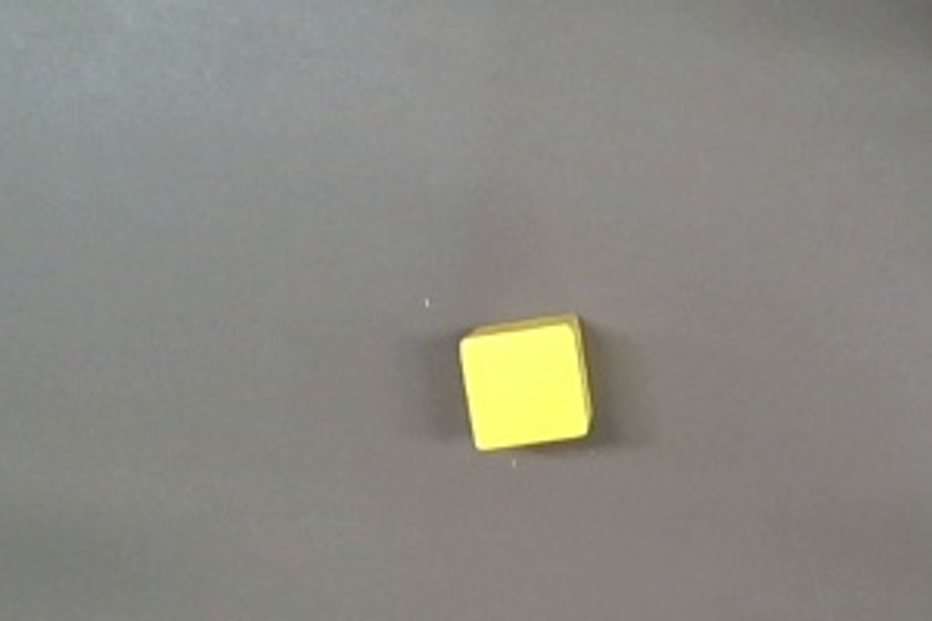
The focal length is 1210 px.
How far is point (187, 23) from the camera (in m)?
0.542
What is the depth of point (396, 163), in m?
0.550
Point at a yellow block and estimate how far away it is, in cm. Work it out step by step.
Location: (523, 386)
Endpoints: (465, 392), (591, 376)
Apparent size = √((591 - 465)² + (392 - 376)²) = 127 px
Actual size ≈ 5.4 cm
Depth = focal length · actual size / apparent size = 1210 · 5.4 / 127 = 51.4 cm
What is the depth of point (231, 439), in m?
0.570
